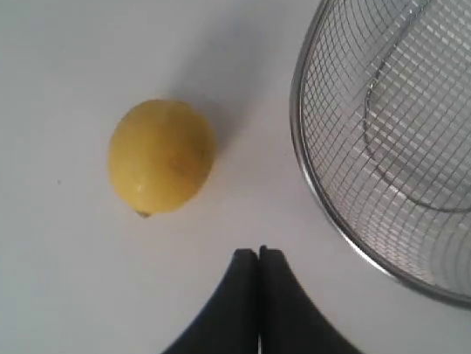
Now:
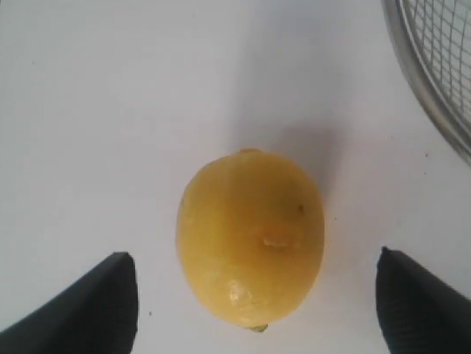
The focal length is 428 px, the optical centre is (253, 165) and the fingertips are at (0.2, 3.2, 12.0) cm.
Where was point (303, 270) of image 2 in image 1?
[188, 188]
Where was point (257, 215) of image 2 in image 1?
[175, 144]
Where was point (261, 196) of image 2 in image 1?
[182, 134]
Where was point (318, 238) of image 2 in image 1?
[205, 172]
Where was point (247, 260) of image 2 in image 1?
[158, 168]
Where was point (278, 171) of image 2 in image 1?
[198, 124]
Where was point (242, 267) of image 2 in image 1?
[154, 170]
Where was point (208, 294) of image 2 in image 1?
[123, 179]
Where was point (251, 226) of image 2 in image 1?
[170, 150]
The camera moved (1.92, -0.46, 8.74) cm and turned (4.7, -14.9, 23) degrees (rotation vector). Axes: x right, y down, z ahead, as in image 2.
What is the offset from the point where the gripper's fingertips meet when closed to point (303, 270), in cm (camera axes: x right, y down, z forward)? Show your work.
Match in image 1: (188, 188)
Lens distortion: small
With the camera's turn undone = (188, 188) rotated by (-4.7, 14.9, -23) degrees = (318, 224)
Shift in y = 224 - 270 = -46 px
Pixels from centre = 224 - 165 = 59 px
Depth = (focal length · move down - pixels from centre · move ahead) / shift = (428 · (-0.46) - 59 · 8.74) / (-46) = (-196.88 - 515.66) / (-46) = -712.54 / (-46) = 15.5 cm
Right of the camera = (x - centre x) · depth / focal length = (303 - 253) · 15.5 / 428 = 1.8 cm
Down from the camera = (y - centre y) · depth / focal length = (270 - 165) · 15.5 / 428 = 3.8 cm
Offset = (right, down, depth) - fingertips = (1.8, 3.8, 15.5) - (0.2, 3.2, 12.0) = (1.6, 0.6, 3.5) cm
Would closing now pinch that exact spot? no
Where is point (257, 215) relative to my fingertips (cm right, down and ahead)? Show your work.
Match in image 1: (175, 144)
Lens distortion: small
With the camera's turn undone = (175, 144) rotated by (-4.7, 14.9, -23) degrees = (289, 188)
Shift in x = 289 - 257 = 32 px
Pixels from centre = 289 - 253 = 36 px
Depth = (focal length · move right - pixels from centre · move ahead) / shift = (428 · 1.92 - 36 · 8.74) / 32 = (821.76 - 314.64) / 32 = 507.12 / 32 = 15.8 cm
Right of the camera = (x - centre x) · depth / focal length = (257 - 253) · 15.8 / 428 = 0.1 cm
Down from the camera = (y - centre y) · depth / focal length = (215 - 165) · 15.8 / 428 = 1.8 cm
Offset = (right, down, depth) - fingertips = (0.1, 1.8, 15.8) - (0.2, 3.2, 12.0) = (-0.1, -1.4, 3.8) cm
Would closing now pinch that exact spot? no
